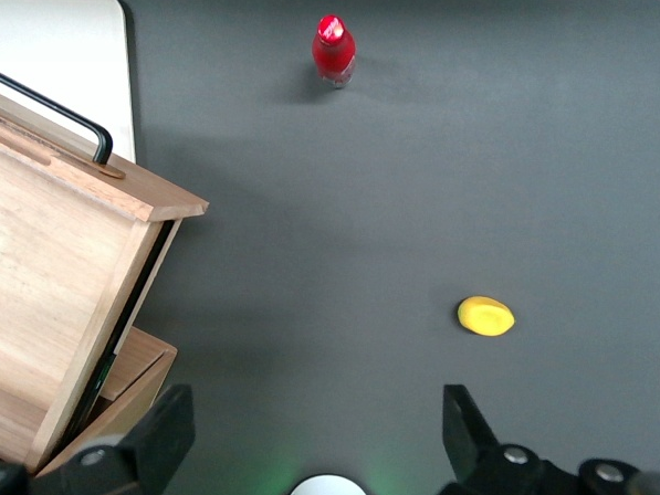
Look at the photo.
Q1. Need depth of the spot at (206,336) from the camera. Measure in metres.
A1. That's 0.695 m.

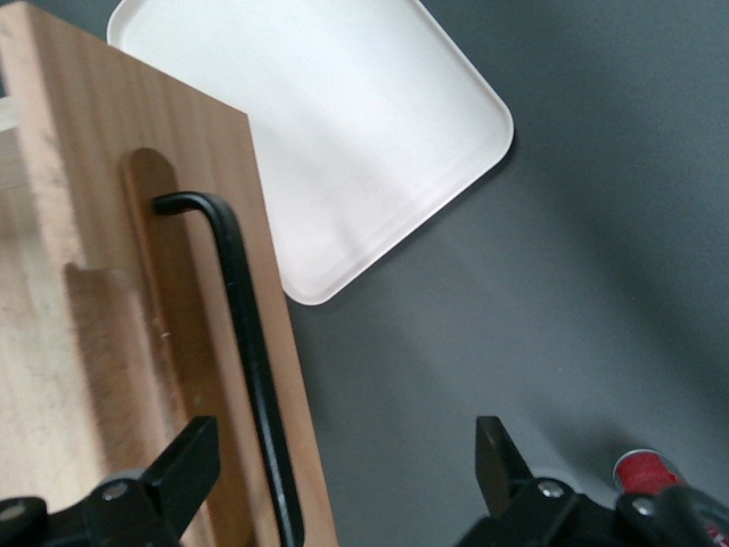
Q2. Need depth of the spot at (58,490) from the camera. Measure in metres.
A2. That's 0.287 m.

